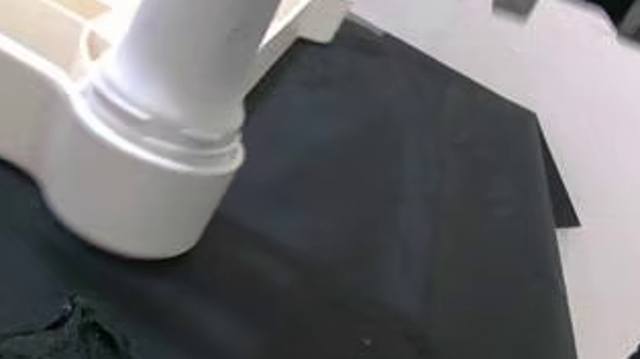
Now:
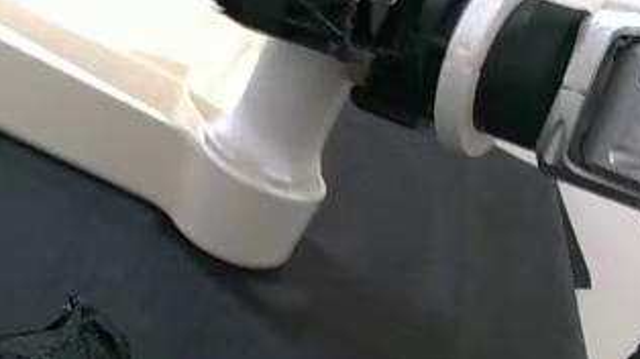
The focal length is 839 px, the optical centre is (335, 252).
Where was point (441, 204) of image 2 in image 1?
[410, 147]
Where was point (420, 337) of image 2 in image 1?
[387, 292]
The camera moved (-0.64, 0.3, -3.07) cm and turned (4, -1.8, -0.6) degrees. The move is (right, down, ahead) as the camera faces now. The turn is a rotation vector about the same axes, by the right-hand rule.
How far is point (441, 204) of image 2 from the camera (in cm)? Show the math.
Same point in image 1: (410, 147)
Lens distortion: small
Without the rotation = (410, 147) rotated by (-4, 1.8, 0.6) degrees = (437, 207)
Parallax in x = 437 - 441 = -4 px, too small to triangulate
Depth by eye: about 53.0 cm
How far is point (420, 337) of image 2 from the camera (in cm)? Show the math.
Same point in image 1: (387, 292)
Lens distortion: small
Without the rotation = (387, 292) rotated by (-4, 1.8, 0.6) degrees = (413, 352)
Parallax in y = 352 - 337 = 15 px
Pixels from centre = 352 - 252 = 100 px
Depth = (focal length * move down - pixels from centre * move ahead) / parallax = (839 * 0.3 - 100 * (-3.07)) / 15 = (251.7 - (-307)) / 15 = 558.7 / 15 = 37.2 cm
